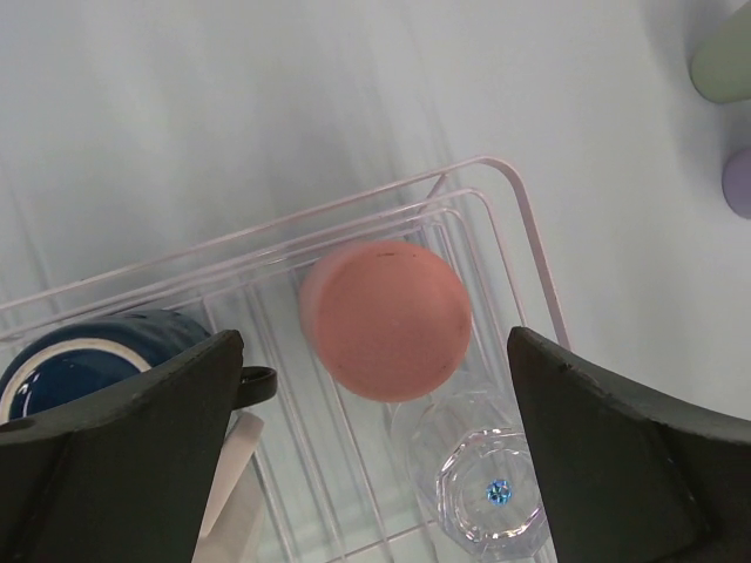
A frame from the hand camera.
Q1. For someone opposite the camera, to bring the sage green tumbler near (721, 63) closer to the dark blue mug near (76, 360), should I say move it to your left or right? Format: JSON
A1. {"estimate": "right"}

Q2. Trimming the picture from its left side, which would disappear sooner: the dark blue mug near (76, 360) or the sage green tumbler near (721, 63)? Format: JSON
A2. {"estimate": "the dark blue mug"}

Q3. Applying a synthetic depth-of-field filter focused right near the lens, which would lose less detail, the dark blue mug near (76, 360) or the sage green tumbler near (721, 63)? Format: JSON
A3. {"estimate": "the dark blue mug"}

Q4. Using top-left origin pixel coordinates, which of the sage green tumbler near (721, 63) or the dark blue mug near (76, 360) has the maximum vertical coordinate? Format: JSON
A4. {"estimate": "the dark blue mug"}

